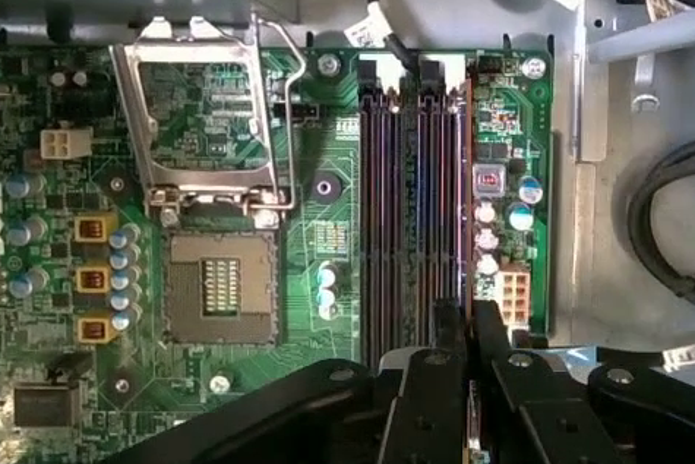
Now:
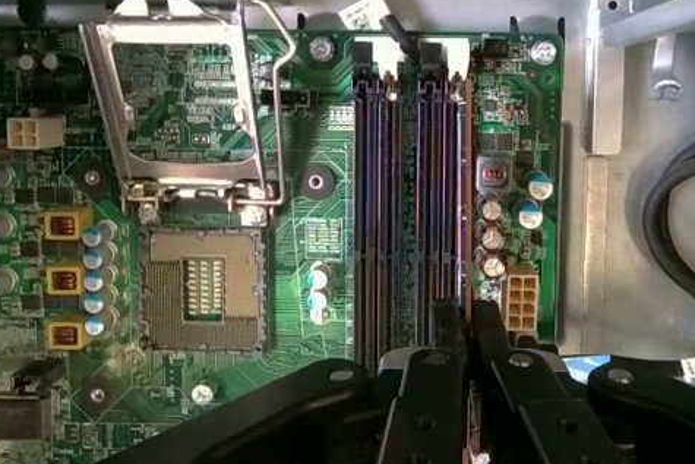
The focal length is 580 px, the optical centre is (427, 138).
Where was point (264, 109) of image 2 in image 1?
[276, 120]
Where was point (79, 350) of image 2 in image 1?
[106, 344]
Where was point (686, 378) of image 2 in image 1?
[667, 367]
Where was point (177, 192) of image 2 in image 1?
[197, 198]
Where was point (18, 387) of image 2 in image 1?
[51, 378]
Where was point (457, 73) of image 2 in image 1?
[454, 88]
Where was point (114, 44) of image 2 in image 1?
[140, 63]
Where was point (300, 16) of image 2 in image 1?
[309, 34]
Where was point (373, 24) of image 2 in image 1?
[377, 41]
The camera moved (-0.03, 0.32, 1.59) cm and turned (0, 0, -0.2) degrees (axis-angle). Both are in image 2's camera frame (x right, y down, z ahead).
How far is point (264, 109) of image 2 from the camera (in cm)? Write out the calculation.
In image 1: (276, 120)
Lens distortion: small
Without the rotation = (276, 120) rotated by (0, 0, 0.2) degrees = (276, 119)
Shift in x = 276 - 264 = 12 px
Pixels from centre = 276 - 427 = -151 px
Depth = (focal length · move right - pixels from centre · move ahead) / shift = (580 · (-0.03) - (-151) · 1.59) / 12 = (-17.4 - (-240.09)) / 12 = 222.69 / 12 = 18.6 cm
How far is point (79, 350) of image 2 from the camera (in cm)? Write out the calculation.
In image 1: (106, 344)
Lens distortion: small
Without the rotation = (106, 344) rotated by (0, 0, 0.2) degrees = (105, 343)
Shift in x = 105 - 79 = 26 px
Pixels from centre = 105 - 427 = -322 px
Depth = (focal length · move right - pixels from centre · move ahead) / shift = (580 · (-0.03) - (-322) · 1.59) / 26 = (-17.4 - (-511.98)) / 26 = 494.58 / 26 = 19.0 cm
